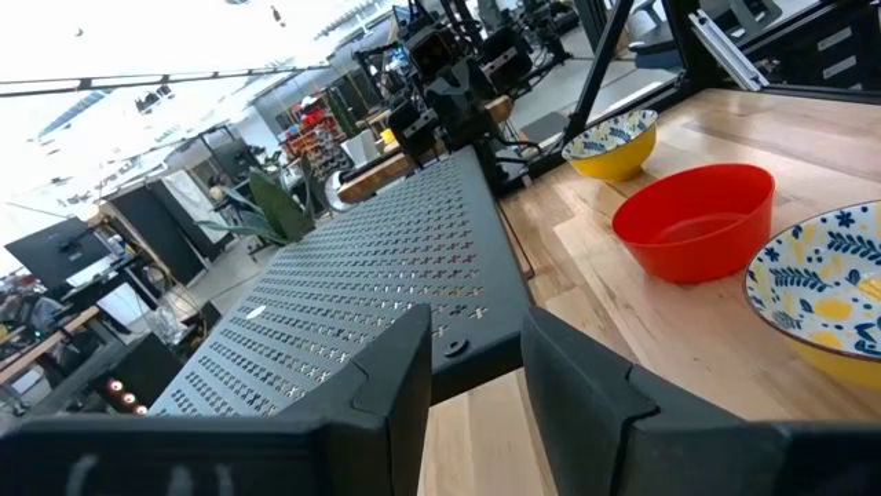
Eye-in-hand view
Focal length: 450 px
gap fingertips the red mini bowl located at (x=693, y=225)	382 millimetres.
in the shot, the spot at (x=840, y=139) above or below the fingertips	Above.
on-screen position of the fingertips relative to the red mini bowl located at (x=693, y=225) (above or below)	Below.
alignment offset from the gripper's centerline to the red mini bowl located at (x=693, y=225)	223 millimetres right; 63 millimetres down.
